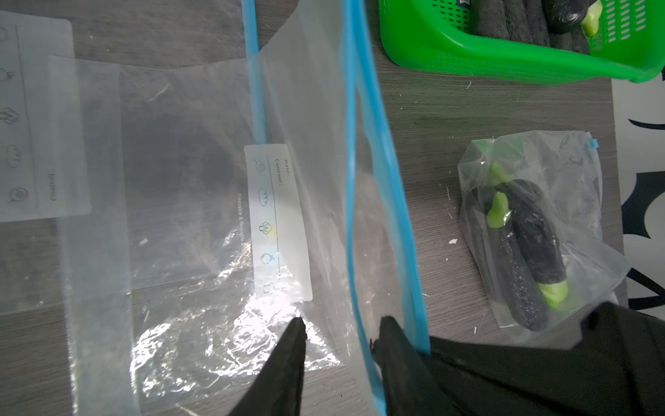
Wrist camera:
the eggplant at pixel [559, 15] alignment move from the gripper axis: right: 26.0 cm and up: 14.7 cm
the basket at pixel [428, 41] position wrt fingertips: right: 7.2 cm, up: 11.1 cm and forward: 15.9 cm
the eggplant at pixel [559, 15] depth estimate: 27.1 cm
